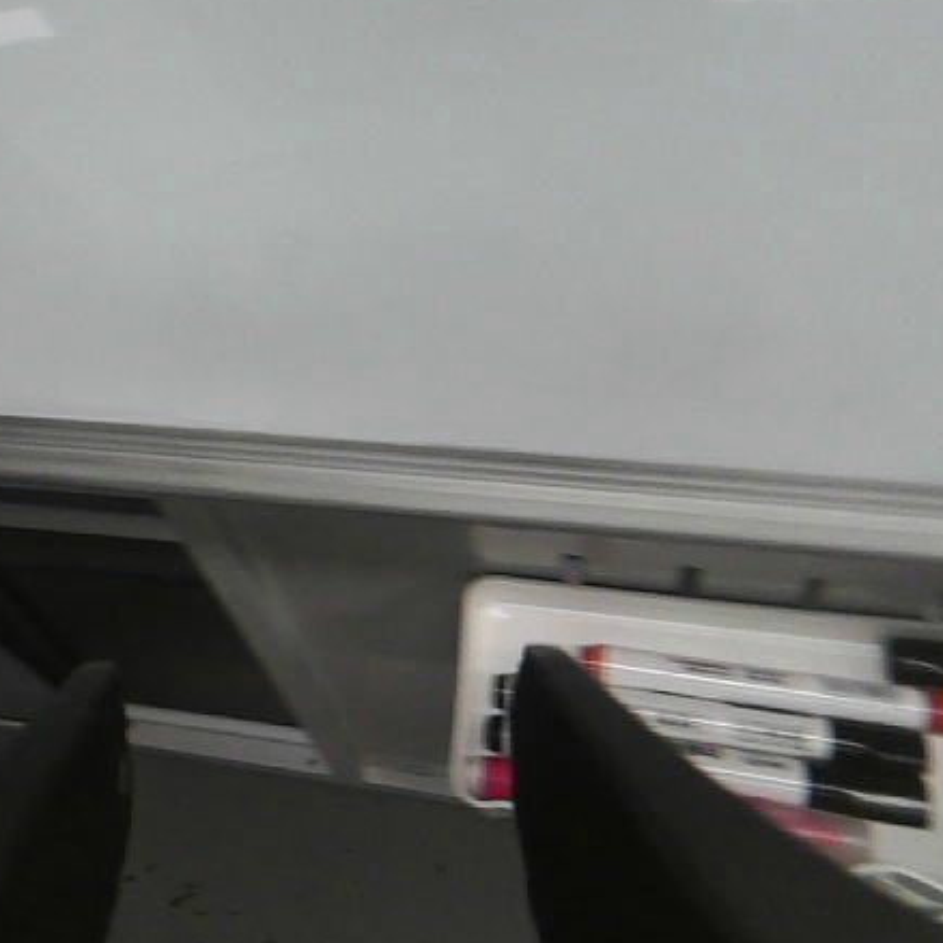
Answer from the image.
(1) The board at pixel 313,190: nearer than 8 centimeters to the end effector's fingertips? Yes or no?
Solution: no
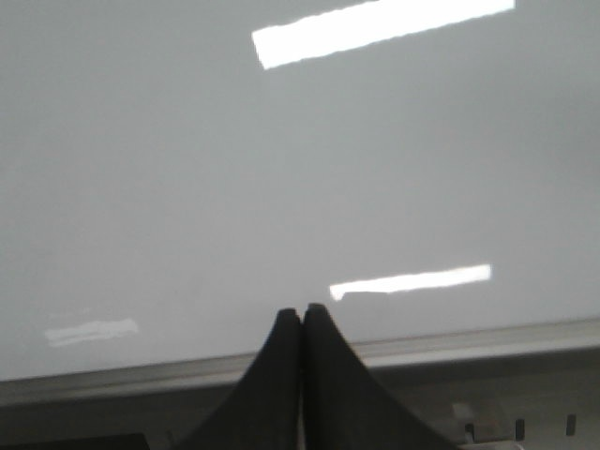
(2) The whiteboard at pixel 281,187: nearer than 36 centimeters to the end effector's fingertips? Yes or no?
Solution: yes
